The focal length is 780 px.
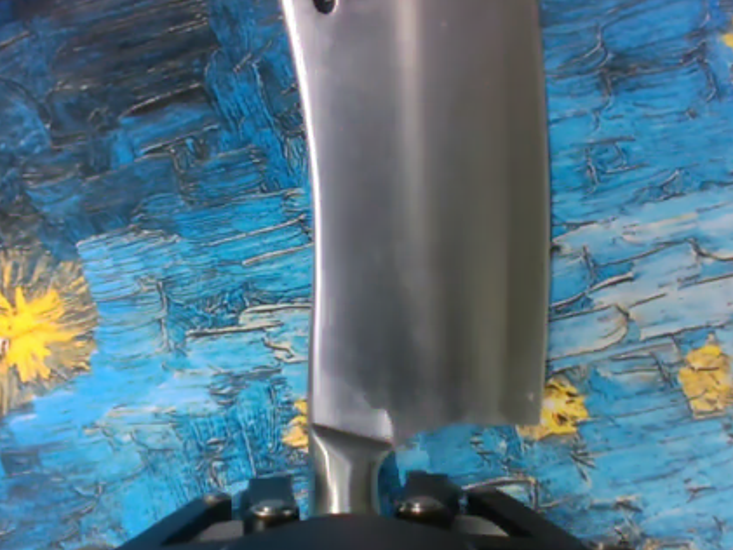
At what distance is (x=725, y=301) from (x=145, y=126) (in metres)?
0.207

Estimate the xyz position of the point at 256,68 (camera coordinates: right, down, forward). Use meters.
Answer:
(-0.038, -0.071, 0.269)

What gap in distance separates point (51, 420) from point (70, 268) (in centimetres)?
5.4

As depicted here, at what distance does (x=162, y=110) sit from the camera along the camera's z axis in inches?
10.66

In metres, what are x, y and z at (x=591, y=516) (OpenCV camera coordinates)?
(0.078, 0.084, 0.275)

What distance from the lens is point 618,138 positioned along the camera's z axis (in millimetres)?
267

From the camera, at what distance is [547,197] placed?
25.6 cm

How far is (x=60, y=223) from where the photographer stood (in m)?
0.274

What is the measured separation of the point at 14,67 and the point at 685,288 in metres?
0.242

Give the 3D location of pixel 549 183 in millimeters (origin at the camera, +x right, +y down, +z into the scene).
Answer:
(59, -30, 255)

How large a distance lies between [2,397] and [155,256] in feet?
0.242

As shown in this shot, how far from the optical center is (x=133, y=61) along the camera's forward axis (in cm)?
27.0

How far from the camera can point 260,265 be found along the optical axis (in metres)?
0.273

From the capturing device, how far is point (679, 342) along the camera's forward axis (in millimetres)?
271

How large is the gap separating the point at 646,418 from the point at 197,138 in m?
0.183

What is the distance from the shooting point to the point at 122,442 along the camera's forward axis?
27.8 cm

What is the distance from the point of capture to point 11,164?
0.273 metres

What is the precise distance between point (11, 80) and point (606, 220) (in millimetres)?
210
